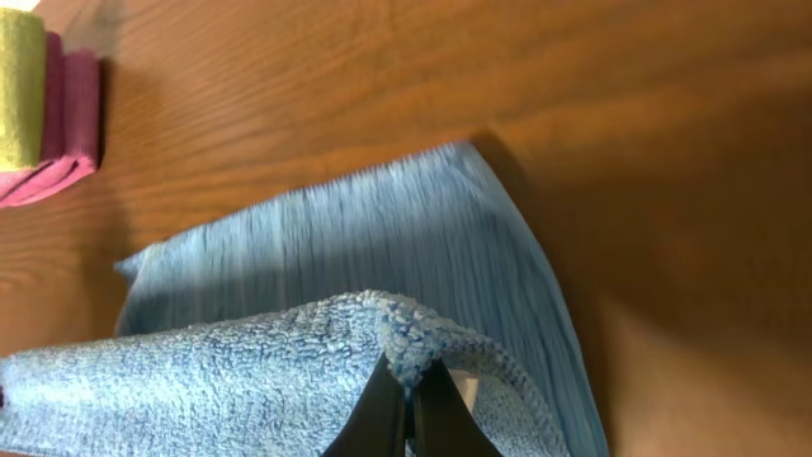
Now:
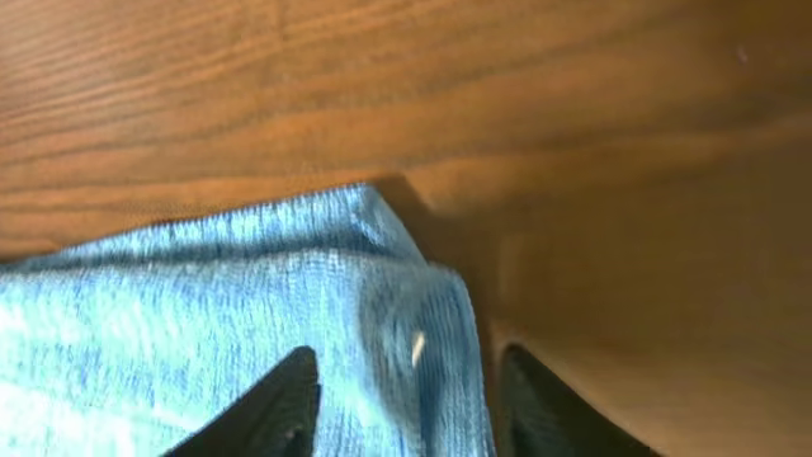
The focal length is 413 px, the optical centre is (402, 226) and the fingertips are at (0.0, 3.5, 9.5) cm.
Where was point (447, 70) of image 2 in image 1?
[538, 31]
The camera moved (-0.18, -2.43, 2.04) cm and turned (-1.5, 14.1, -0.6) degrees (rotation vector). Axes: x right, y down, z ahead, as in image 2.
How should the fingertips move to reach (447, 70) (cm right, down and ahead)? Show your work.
In image 1: (538, 31)
Lens distortion: small
Corrected for the turn = (538, 31) rotated by (1.5, -14.1, 0.6) degrees = (435, 28)
Parallax in y = 28 - 70 = -42 px
Pixels from centre = 28 - 226 = -198 px
Depth = (focal length · move down - pixels from centre · move ahead) / parallax = (413 · (-2.43) - (-198) · 2.04) / (-42) = (-1003.59 - (-403.92)) / (-42) = -599.67 / (-42) = 14.3 cm
Right of the camera = (x - centre x) · depth / focal length = (447 - 402) · 14.3 / 413 = 1.6 cm
Down from the camera = (y - centre y) · depth / focal length = (70 - 226) · 14.3 / 413 = -5.4 cm
From the fingertips = (right, down, depth) - fingertips = (1.6, -5.4, 14.3) - (0.0, 3.5, 9.5) = (1.6, -8.9, 4.8) cm
Between the fingers? no
